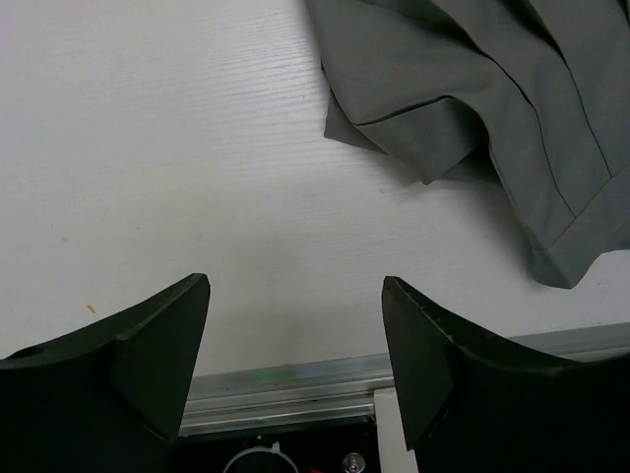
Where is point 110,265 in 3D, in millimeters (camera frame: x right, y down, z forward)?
(-161, 20, 311)

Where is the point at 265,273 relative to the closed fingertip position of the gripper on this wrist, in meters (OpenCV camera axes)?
(-0.030, 0.010, 0.161)

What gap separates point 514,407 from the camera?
5.5 cm

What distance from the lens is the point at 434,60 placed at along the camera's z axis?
0.250 meters

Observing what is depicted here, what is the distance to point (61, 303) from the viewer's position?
1.040ft

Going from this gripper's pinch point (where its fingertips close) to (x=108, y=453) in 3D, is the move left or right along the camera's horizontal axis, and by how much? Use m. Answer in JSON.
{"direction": "left", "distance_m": 0.036}

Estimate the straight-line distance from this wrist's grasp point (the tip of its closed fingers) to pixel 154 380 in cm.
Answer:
6.4

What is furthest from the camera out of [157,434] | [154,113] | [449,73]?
[154,113]

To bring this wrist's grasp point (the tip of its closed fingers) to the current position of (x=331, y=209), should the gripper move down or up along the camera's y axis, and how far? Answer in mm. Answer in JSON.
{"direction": "up", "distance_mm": 41}

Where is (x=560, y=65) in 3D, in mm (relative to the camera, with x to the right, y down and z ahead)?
(174, -121, 265)

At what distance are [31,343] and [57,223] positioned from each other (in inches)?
4.25

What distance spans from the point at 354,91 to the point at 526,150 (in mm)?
116

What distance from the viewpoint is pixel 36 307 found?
1.043 feet

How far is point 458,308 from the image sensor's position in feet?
1.035

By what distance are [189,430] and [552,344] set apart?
12.44 inches

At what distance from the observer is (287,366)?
0.323 meters

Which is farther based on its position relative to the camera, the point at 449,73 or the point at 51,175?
the point at 51,175

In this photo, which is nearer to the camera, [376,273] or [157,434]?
[157,434]

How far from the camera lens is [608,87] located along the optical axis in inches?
10.73

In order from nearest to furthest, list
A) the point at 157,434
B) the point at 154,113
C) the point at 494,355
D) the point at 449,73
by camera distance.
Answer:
the point at 494,355 < the point at 157,434 < the point at 449,73 < the point at 154,113

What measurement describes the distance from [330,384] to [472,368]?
0.274 meters

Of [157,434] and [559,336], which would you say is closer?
[157,434]

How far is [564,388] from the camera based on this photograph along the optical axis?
4.5 cm

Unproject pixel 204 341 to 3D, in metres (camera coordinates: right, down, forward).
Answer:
(-0.087, 0.083, 0.320)

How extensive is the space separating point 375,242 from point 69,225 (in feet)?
0.805

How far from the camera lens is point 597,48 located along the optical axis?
0.266 meters

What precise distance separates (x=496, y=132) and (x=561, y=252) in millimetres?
108
